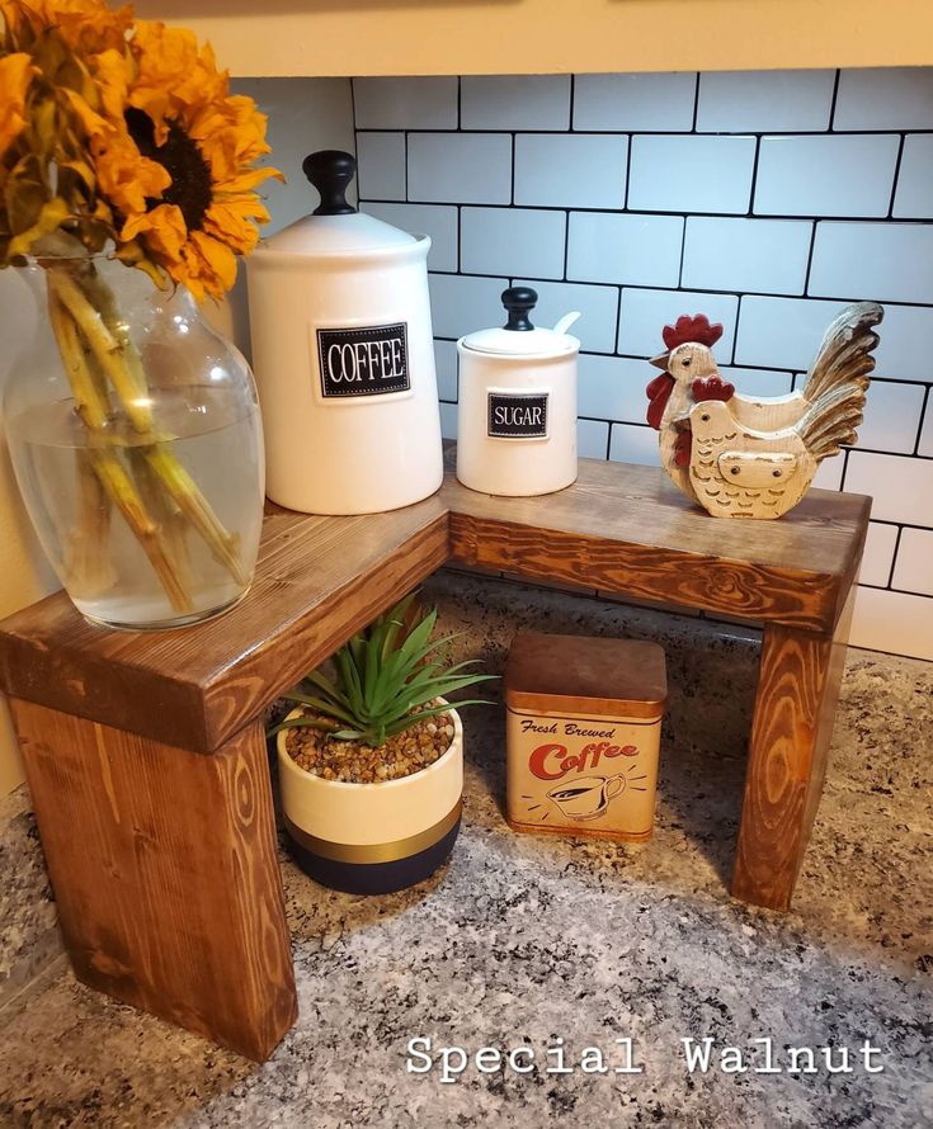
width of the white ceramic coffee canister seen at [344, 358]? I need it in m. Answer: I'd put it at 0.120 m.
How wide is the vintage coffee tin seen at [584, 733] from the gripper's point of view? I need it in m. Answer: 0.110 m wide.
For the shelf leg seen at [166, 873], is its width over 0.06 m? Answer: yes
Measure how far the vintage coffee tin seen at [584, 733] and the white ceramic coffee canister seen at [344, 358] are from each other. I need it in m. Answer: About 0.326 m apart.
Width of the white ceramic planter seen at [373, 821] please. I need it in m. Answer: About 0.121 m across.
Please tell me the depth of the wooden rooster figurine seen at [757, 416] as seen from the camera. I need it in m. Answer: Around 1.021 m.
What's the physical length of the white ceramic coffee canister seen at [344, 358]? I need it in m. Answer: That's around 0.242 m.
